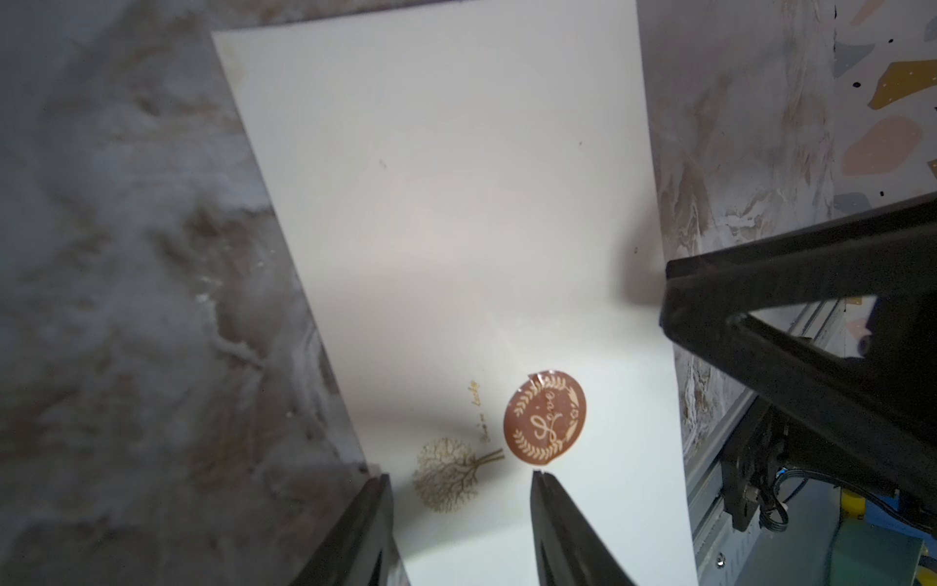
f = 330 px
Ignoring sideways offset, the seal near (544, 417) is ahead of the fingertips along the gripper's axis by 2.9 cm.
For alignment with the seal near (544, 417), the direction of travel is right.
